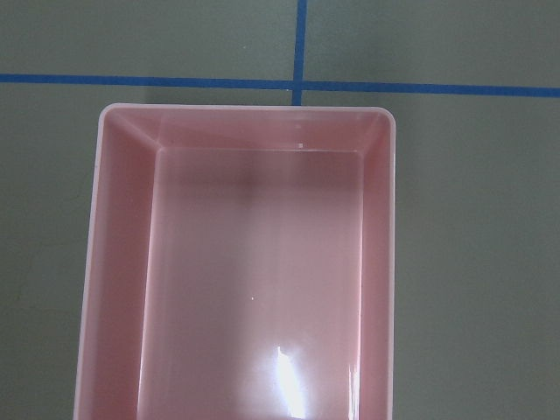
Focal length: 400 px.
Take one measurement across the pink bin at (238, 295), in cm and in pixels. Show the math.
Actual span ≈ 24.6 cm
Edges: (87, 261), (392, 266)
Span in the image = √((392 - 87)² + (266 - 261)²) = 305 px
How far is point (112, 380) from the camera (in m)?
0.367
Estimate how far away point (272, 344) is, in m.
0.409
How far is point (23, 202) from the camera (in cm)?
44.6
